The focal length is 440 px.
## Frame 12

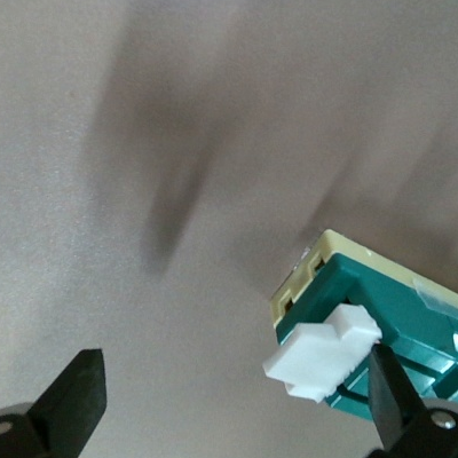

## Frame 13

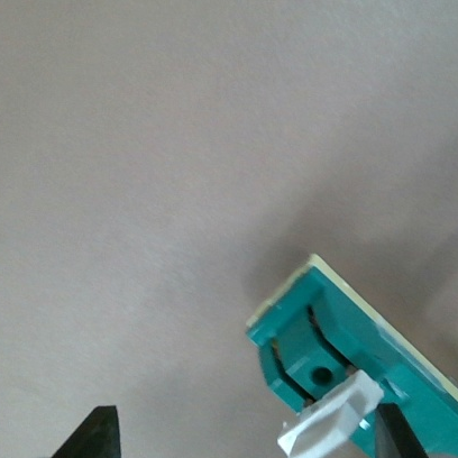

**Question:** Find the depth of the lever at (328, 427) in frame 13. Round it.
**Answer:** Approximately 6 inches.

